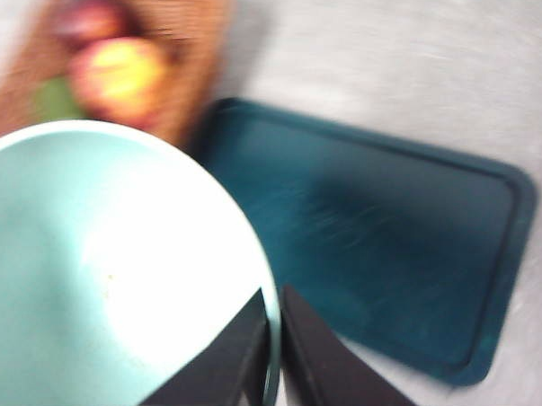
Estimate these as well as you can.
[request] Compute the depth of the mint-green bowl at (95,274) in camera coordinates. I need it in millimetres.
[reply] 166 millimetres
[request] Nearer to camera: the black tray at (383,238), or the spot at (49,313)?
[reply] the spot at (49,313)
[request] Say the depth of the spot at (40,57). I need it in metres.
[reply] 0.384 metres
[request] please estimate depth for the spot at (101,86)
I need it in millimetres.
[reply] 317 millimetres
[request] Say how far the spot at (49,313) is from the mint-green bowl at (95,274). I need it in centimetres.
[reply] 2.1 centimetres
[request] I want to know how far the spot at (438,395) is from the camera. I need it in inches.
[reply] 10.5 inches
